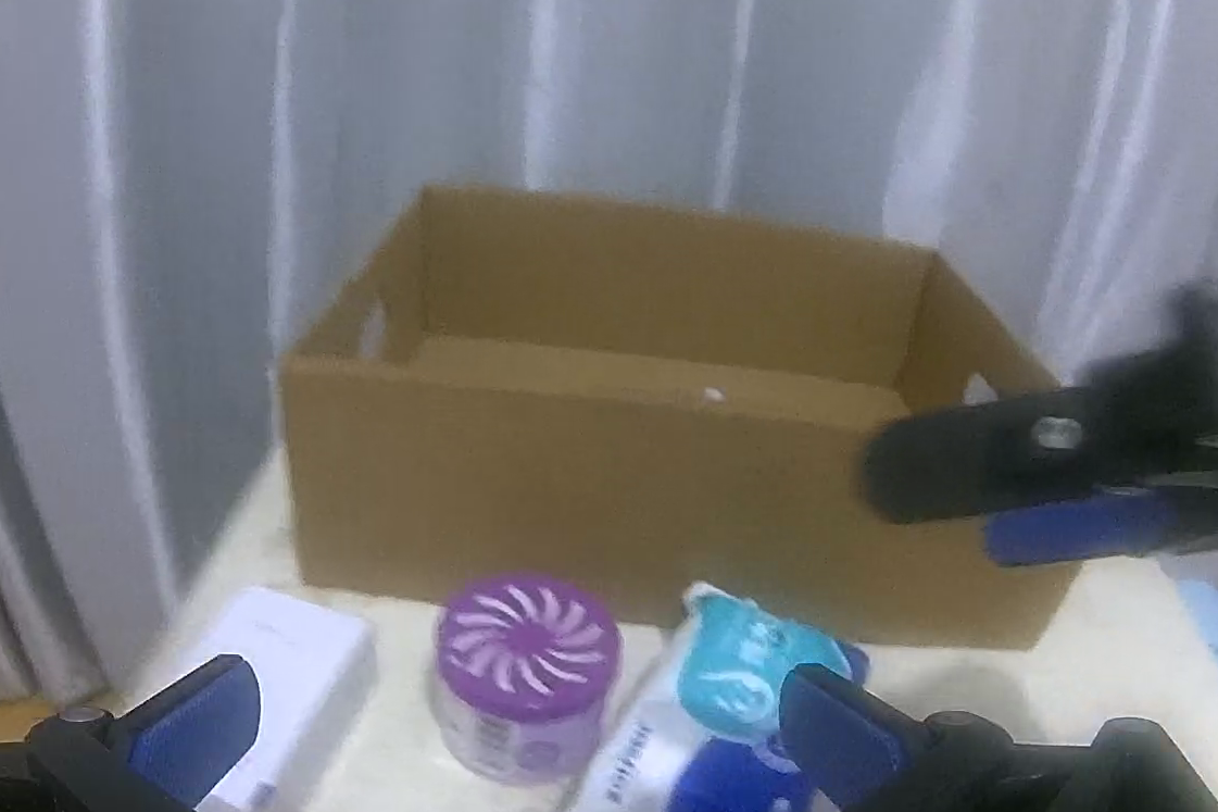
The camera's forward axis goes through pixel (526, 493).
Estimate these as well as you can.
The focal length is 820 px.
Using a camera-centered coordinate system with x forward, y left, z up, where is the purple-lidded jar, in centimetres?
(24.6, -0.2, -4.7)
